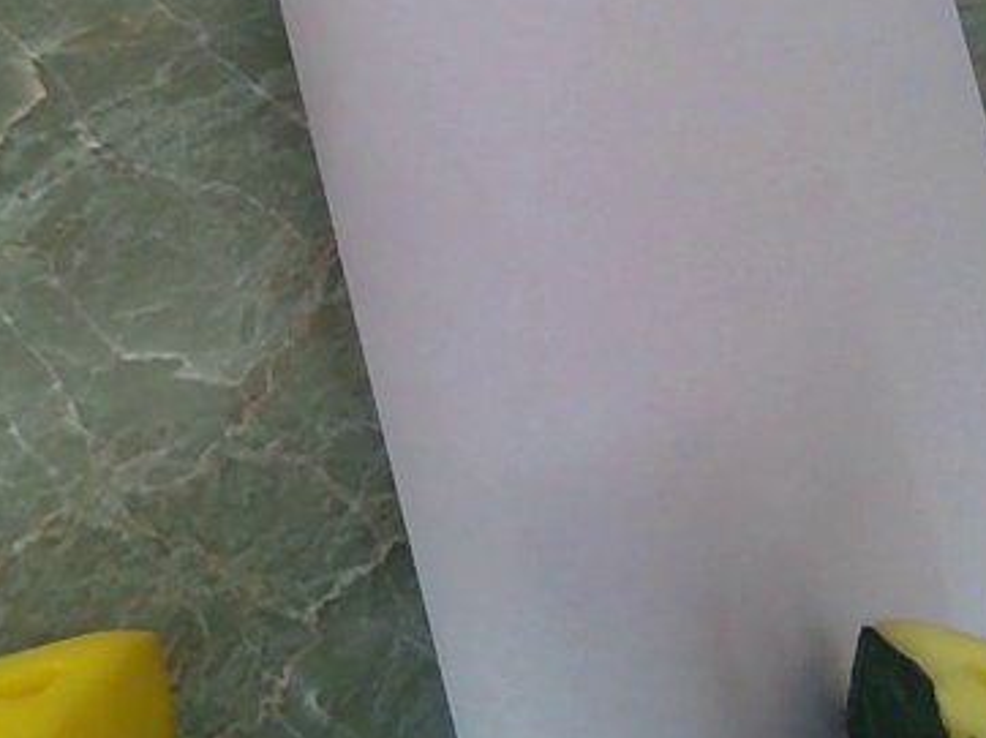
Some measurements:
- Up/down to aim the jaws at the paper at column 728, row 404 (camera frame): up
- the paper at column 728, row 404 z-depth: 4 inches
